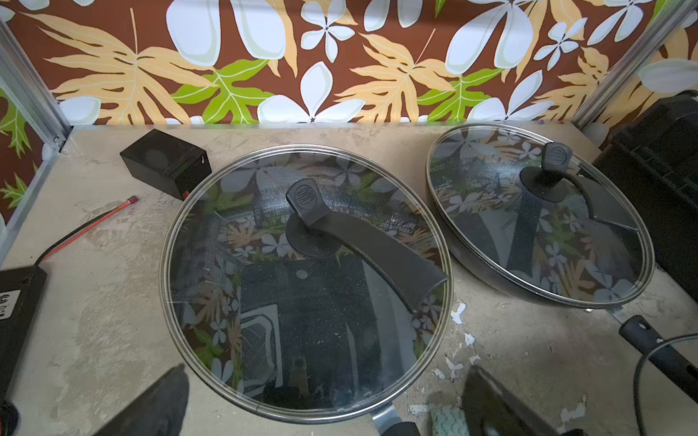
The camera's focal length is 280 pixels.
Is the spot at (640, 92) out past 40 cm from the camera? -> Yes.
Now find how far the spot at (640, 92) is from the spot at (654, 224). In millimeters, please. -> 382 mm.
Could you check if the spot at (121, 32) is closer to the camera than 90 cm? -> Yes.
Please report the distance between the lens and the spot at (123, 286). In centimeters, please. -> 32.5 cm.
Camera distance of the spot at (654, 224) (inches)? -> 20.1 in.
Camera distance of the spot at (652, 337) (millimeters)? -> 317 mm.
